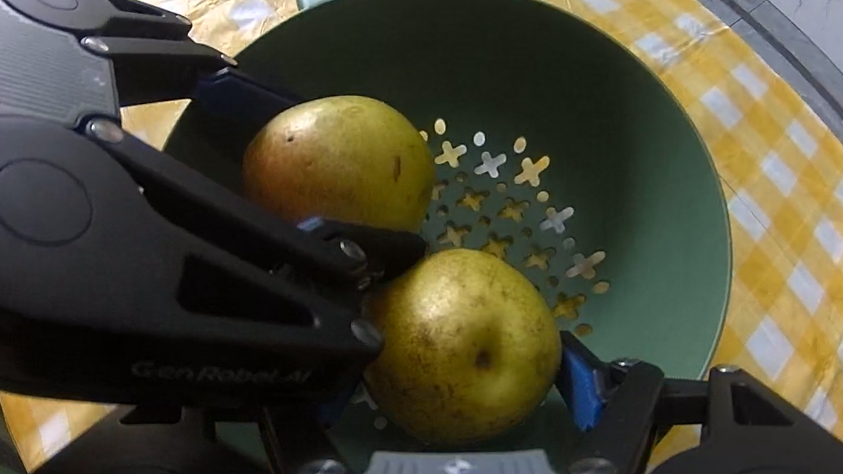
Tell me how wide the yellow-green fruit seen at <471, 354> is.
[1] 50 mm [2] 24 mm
[1] 50 mm
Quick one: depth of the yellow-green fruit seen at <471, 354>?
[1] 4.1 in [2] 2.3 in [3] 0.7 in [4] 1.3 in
[1] 4.1 in
